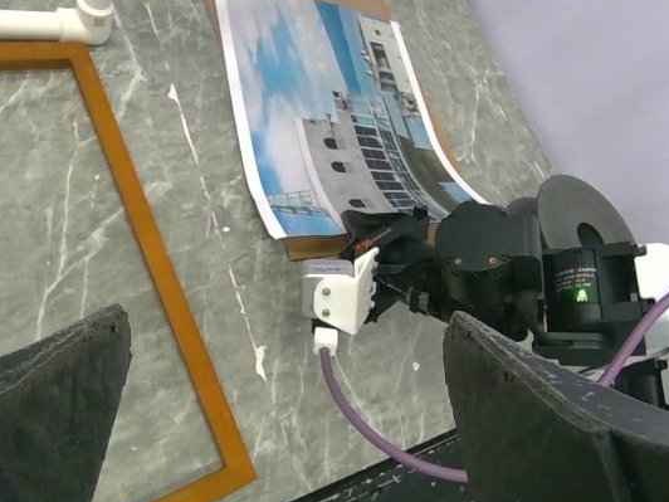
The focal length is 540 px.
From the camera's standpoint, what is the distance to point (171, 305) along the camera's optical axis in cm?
46.1

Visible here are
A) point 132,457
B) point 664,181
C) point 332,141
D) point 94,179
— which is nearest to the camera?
point 132,457

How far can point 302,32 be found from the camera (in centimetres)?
71.2

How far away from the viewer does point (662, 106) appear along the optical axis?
0.799 metres

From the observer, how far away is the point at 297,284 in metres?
0.546

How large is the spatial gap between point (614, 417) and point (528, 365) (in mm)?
24

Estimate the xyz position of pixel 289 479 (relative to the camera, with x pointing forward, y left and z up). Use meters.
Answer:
(0.459, 0.039, -0.195)

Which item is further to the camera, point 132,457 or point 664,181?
point 664,181

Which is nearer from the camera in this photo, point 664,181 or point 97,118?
point 97,118

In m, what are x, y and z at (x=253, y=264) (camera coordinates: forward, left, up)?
(0.530, 0.080, -0.014)

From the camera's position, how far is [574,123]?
90.5cm

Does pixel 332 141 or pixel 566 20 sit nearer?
pixel 332 141

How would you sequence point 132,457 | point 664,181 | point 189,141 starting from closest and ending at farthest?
point 132,457
point 189,141
point 664,181

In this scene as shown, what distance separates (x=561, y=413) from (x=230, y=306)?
1.435ft

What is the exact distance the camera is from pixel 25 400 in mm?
91

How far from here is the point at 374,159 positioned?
2.218 ft

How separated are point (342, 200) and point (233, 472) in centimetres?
31.7

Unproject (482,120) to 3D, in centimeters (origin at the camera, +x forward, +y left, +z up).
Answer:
(84.1, -22.4, 20.0)

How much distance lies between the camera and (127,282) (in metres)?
0.458

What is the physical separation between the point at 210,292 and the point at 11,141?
0.713 feet

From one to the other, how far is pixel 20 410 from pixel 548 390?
0.089 meters

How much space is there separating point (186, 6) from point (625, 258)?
0.537 meters

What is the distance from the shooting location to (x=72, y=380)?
109 mm
